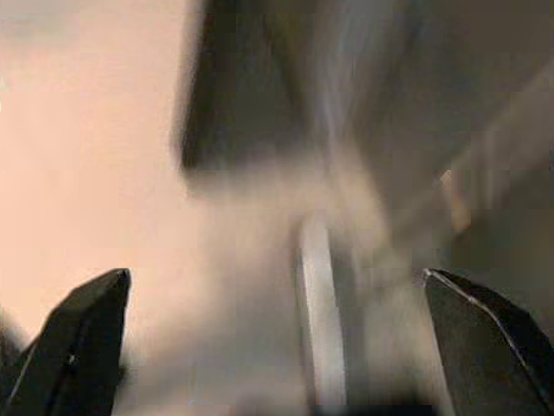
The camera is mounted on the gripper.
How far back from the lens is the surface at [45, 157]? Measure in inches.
33.5
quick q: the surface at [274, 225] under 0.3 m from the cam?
No.
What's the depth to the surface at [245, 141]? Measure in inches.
33.3
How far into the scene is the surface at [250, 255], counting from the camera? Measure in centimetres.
80.3
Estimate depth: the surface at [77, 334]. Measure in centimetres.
7.7
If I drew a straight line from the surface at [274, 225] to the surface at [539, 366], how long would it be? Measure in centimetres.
73.8
